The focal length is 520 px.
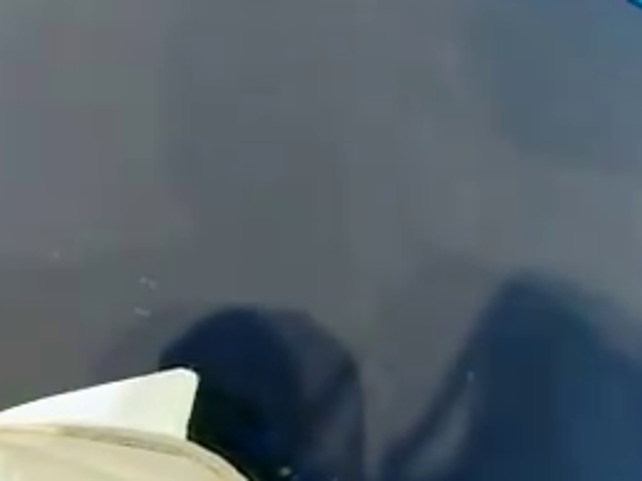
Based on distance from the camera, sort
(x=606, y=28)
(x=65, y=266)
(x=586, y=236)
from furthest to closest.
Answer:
1. (x=606, y=28)
2. (x=586, y=236)
3. (x=65, y=266)

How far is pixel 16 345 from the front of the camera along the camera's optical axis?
151mm

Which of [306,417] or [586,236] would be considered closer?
[306,417]

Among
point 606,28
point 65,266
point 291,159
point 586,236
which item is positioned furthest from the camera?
point 606,28

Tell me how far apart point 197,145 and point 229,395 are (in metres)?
0.090

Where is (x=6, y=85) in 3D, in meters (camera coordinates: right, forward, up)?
(-0.123, 0.176, 0.069)

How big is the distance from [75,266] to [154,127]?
0.190 feet

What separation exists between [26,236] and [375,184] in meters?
0.127

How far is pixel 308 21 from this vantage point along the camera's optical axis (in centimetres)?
21.2

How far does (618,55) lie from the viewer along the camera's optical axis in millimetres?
260

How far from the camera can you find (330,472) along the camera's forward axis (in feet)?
0.528

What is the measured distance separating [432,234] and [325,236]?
0.135 feet

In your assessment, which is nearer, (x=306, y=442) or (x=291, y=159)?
(x=306, y=442)

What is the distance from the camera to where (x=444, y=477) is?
169mm

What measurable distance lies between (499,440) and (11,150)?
0.213 meters

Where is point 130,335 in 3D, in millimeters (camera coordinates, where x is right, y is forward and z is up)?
(-62, 160, -29)

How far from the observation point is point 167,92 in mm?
188

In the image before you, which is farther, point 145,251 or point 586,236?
point 586,236

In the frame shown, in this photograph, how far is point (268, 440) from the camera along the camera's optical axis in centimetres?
15.8

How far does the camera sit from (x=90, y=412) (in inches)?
4.00

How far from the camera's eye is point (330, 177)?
0.192 metres

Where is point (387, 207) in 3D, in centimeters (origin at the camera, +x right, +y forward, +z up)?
(2.5, 19.3, 1.3)

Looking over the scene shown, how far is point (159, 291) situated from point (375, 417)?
84 mm
